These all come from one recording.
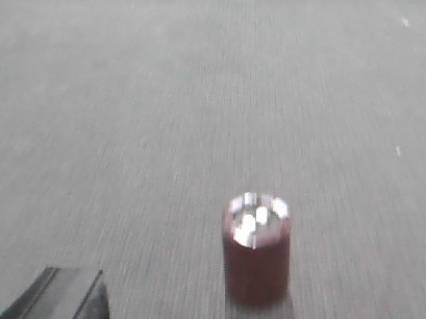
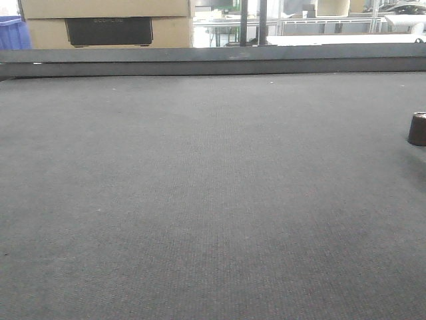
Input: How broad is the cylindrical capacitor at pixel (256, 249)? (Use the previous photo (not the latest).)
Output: Around 28 mm.
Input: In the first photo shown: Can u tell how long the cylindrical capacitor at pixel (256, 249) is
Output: Around 53 mm.
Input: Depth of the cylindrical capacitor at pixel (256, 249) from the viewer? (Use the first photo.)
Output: Around 211 mm.
